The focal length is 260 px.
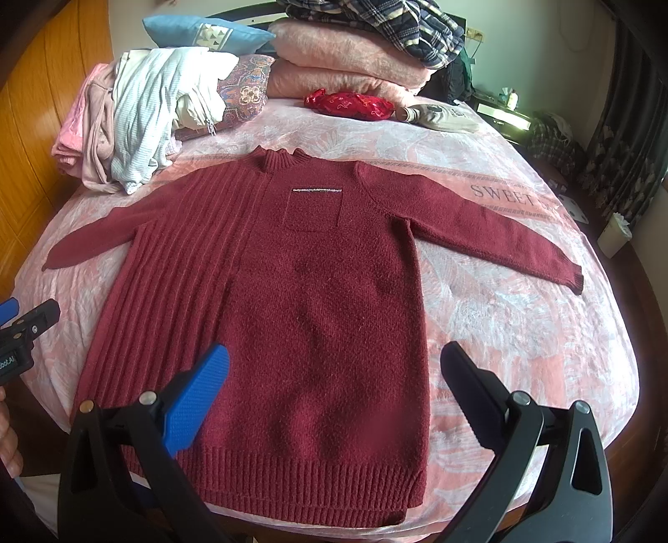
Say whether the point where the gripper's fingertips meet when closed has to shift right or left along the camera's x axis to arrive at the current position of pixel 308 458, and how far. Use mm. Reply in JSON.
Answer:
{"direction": "left", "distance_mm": 27}

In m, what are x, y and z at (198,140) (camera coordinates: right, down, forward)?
(-0.404, -0.394, 0.601)

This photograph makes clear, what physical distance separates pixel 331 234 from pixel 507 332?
0.924 feet

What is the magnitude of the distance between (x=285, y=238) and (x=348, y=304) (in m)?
0.136

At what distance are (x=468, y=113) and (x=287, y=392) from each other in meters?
1.220

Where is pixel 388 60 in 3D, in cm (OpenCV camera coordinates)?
(16.8, -68.9, 60.0)

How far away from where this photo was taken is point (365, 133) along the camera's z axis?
0.591 metres

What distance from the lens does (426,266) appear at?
0.335 metres

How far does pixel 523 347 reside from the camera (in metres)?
0.262

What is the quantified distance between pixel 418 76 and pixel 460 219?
615 mm

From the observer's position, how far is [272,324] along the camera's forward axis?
0.277 meters

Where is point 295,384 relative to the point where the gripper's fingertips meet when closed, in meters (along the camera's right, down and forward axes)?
(-0.043, 0.078, 0.117)

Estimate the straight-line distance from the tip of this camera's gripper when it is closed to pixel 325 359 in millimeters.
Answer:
141

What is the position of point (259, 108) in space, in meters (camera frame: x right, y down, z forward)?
(-0.201, -0.437, 0.552)

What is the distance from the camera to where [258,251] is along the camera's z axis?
34.0 cm

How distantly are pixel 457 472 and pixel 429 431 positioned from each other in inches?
2.39

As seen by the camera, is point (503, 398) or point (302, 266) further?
point (302, 266)

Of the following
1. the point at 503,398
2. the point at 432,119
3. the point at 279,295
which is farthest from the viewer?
the point at 432,119

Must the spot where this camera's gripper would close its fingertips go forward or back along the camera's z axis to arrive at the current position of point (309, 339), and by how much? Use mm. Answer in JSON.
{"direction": "forward", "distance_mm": 141}

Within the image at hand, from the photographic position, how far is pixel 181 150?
57.2 cm

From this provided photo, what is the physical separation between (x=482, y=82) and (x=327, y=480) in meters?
2.126

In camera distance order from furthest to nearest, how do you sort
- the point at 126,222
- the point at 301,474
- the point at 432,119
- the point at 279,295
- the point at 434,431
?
1. the point at 432,119
2. the point at 126,222
3. the point at 279,295
4. the point at 434,431
5. the point at 301,474

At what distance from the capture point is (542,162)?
4.198 ft

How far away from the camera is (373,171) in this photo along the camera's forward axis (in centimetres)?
45.4

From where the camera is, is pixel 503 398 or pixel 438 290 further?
pixel 438 290

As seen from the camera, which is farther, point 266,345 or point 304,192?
point 304,192

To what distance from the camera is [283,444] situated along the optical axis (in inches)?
8.02
